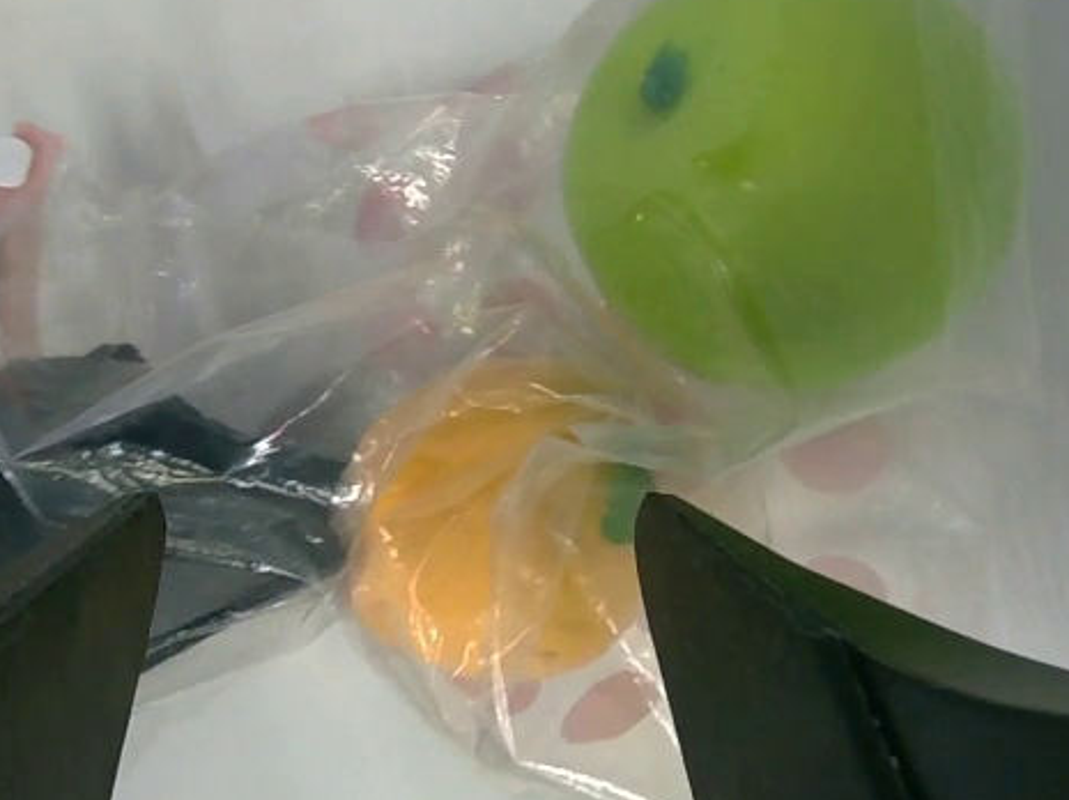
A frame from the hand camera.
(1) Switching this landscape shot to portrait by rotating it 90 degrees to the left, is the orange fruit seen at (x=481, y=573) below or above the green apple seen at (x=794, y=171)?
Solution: below
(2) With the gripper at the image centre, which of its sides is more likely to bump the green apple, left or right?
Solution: right
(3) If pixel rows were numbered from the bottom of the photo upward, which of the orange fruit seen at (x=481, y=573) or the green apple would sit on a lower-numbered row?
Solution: the orange fruit
